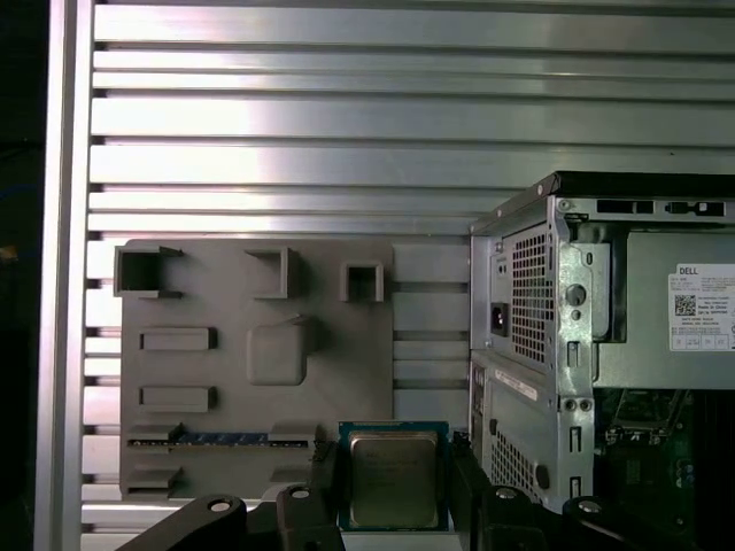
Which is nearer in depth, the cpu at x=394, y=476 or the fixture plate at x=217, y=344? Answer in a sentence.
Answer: The cpu is closer to the camera.
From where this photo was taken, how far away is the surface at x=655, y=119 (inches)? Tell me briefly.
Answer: About 15.0 in from the camera.
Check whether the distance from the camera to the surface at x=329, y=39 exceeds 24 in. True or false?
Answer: false
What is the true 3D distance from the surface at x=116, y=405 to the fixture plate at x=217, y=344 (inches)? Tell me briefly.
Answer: About 3.9 in apart.
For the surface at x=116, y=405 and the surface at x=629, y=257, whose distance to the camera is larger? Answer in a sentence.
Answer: The surface at x=116, y=405 is more distant.
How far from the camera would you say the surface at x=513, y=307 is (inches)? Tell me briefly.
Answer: About 12.1 in.
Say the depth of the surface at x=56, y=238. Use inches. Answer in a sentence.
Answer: That's 14.6 in.
